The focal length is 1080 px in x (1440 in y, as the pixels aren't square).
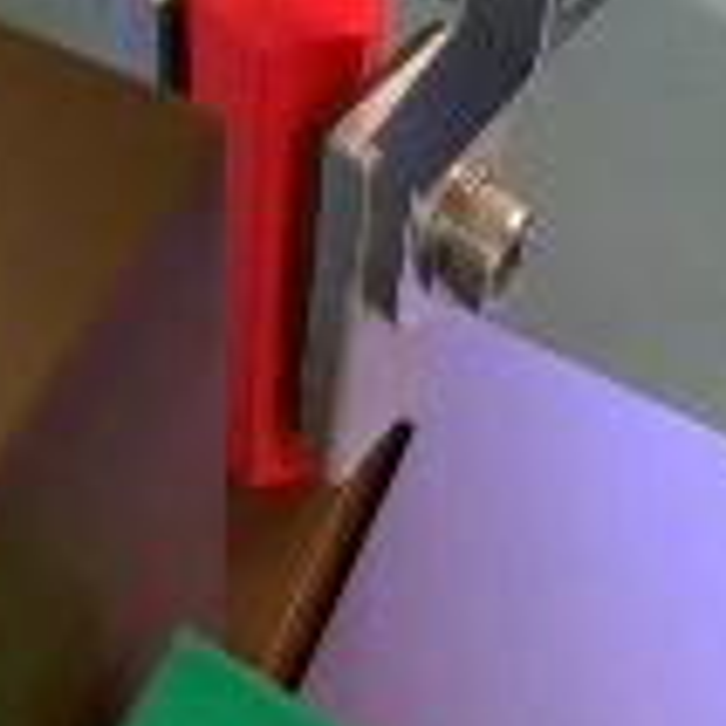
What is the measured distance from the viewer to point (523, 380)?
18.6 cm

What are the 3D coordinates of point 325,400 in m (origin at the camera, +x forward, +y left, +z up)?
(0.140, 0.005, -0.004)

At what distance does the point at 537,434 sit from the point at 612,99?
17.3 centimetres

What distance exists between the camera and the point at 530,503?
17.1cm

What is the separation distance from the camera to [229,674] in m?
0.08

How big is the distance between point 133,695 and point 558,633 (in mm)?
82

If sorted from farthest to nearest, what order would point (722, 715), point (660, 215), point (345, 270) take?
point (660, 215)
point (722, 715)
point (345, 270)

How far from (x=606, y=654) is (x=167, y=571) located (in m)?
0.08

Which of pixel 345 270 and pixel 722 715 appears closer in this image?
pixel 345 270

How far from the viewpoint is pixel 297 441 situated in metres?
0.15

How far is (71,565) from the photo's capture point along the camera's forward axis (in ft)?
0.24

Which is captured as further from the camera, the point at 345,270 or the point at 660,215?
the point at 660,215

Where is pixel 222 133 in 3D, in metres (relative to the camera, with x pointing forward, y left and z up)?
(0.081, 0.011, 0.013)

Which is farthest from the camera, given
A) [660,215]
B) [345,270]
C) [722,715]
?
[660,215]

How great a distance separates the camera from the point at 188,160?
0.08 m

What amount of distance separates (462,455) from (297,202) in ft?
0.17

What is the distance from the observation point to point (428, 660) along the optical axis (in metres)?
0.15

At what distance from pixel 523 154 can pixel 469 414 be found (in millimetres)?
146

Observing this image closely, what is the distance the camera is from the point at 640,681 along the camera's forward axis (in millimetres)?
155

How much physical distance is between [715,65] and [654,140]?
3.9cm

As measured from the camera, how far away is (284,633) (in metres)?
0.14

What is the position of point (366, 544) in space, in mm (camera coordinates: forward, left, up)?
(163, 0, -21)
